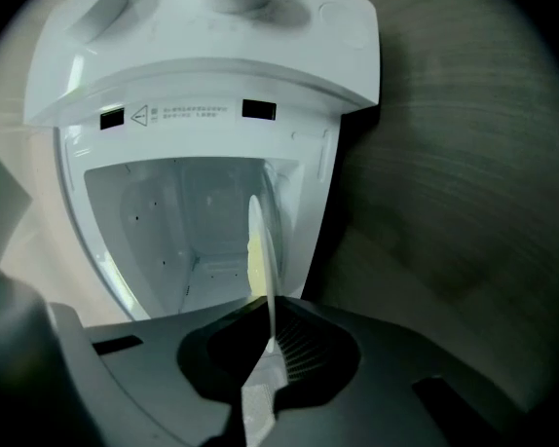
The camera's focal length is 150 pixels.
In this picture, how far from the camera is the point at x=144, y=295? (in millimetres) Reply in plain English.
170 millimeters or so.
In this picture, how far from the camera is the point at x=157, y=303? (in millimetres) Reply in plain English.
195 millimeters or so.
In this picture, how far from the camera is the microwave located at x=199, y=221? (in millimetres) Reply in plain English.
364 millimeters or so.
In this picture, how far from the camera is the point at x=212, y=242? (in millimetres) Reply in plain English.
402 millimeters or so.
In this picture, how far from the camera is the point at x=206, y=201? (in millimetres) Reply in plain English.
347 millimeters or so.
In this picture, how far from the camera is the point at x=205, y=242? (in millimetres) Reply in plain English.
396 millimeters or so.
